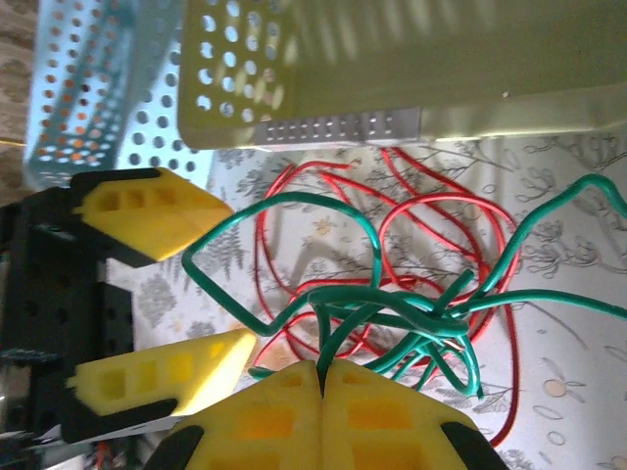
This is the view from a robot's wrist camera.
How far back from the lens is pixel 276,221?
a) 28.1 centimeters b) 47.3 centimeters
a)
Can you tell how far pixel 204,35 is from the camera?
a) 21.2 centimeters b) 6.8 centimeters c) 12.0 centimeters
a)
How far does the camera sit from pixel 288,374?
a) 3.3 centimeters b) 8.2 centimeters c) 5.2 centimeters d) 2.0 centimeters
b)
